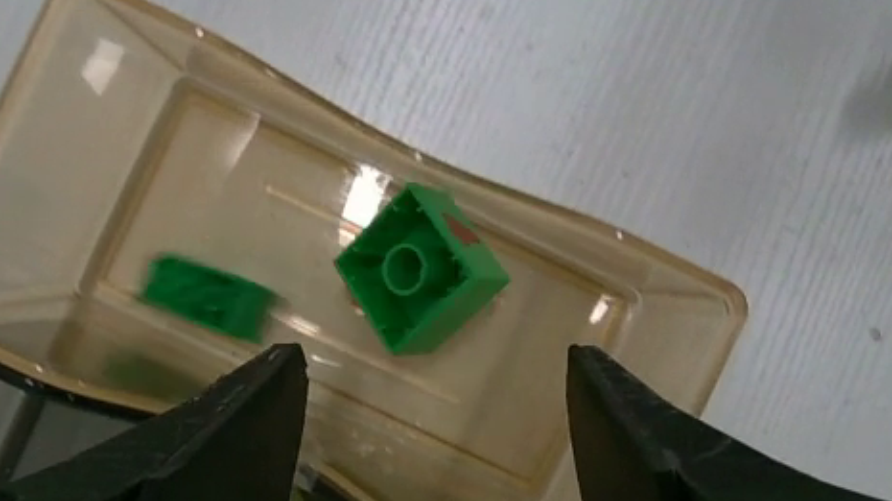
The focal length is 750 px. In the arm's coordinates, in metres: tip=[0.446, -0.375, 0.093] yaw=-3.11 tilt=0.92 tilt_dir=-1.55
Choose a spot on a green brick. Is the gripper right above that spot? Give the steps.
Green brick: pixel (419, 271)
Spot straight below the gripper: (434, 344)
Offset right in the picture: about -0.004 m
Offset up in the picture: about 0.019 m
Picture right, in the arm's axes = (cos(yaw), sin(yaw)) = (cos(-3.11), sin(-3.11)) = (-1.000, -0.032)
Picture up, in the arm's axes = (-sin(yaw), cos(yaw)) = (0.032, -1.000)
Move = offset right * picture right + offset up * picture up = -0.004 * (-1.000, -0.032) + 0.019 * (0.032, -1.000) = (0.005, -0.019) m
New position = tip + move = (0.446, -0.375) + (0.005, -0.019) = (0.451, -0.394) m
Length of the move = sqrt(0.005^2 + (-0.019)^2) = 0.01965 m
Lined up (within 0.02 m)? 0.01965 < 0.02, so yes
